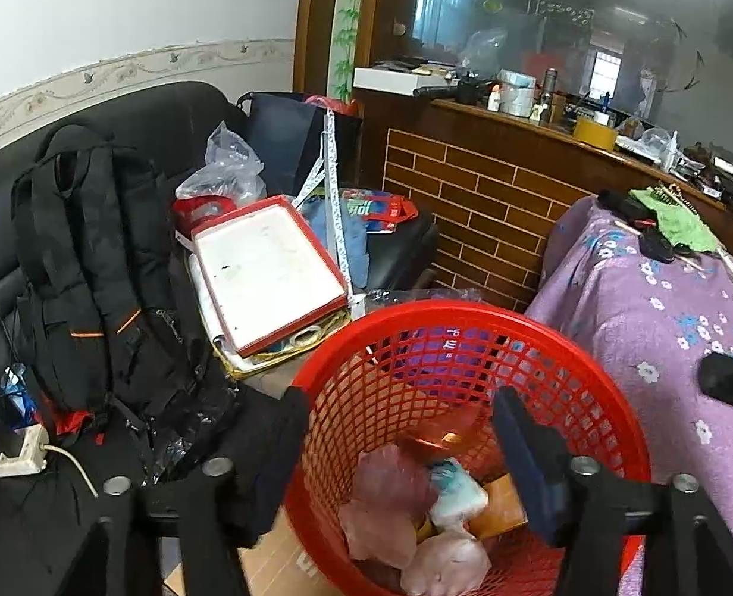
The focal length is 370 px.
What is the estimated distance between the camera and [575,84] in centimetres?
74.1

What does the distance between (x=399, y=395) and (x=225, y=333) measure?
1.294 ft

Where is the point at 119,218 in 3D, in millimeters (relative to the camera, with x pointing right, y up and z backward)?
(-374, 117, -451)

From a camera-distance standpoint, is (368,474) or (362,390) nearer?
(362,390)

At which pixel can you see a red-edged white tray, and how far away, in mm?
[267,271], 638 mm

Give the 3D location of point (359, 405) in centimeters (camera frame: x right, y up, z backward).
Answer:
(-0.6, -7.2, -24.1)

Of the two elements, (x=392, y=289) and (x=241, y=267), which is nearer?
(x=241, y=267)

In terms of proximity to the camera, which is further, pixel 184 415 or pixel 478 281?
pixel 478 281

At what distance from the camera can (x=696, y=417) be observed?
0.672 ft

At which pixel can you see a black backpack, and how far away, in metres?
(88, 271), 0.450 metres

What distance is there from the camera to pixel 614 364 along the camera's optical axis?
0.26 metres

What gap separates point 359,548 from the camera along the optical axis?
20.1 centimetres

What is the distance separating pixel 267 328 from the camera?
0.57 meters

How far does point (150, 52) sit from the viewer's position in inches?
30.18

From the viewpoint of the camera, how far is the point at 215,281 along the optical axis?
0.62 meters

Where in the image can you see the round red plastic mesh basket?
(463, 355)

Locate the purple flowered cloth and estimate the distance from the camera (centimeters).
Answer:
(701, 331), 29.7 centimeters

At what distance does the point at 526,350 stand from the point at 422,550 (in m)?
0.16

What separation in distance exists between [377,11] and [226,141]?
580mm

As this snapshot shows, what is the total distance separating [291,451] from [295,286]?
541 mm

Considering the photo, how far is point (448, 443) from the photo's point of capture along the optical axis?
27.8cm
